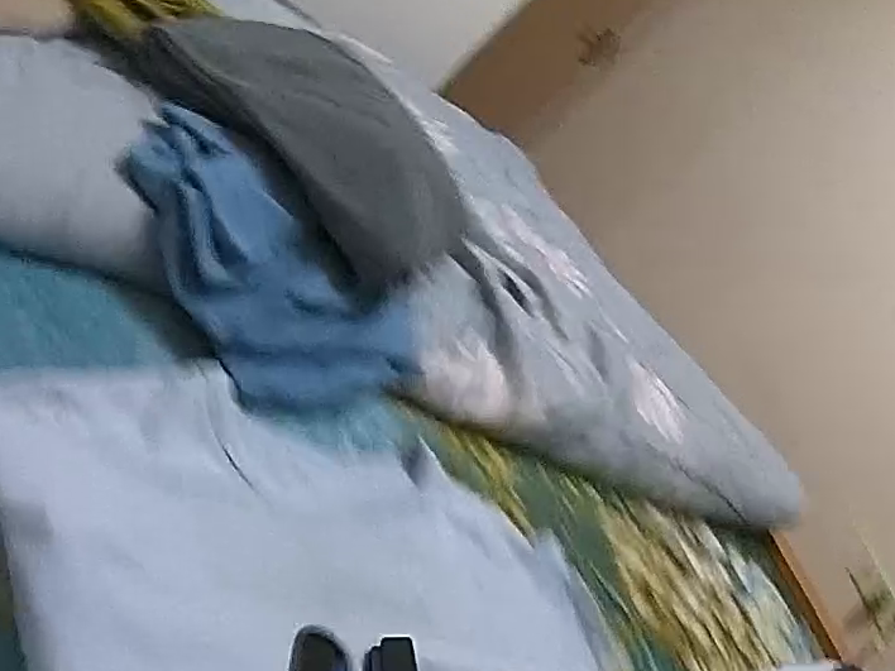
- Do you think the blue cloth at (253,265) or the pale blue garment at (176,533) is closer to the camera?
- The pale blue garment.
- length the blue cloth at (253,265) please
- 193 mm.
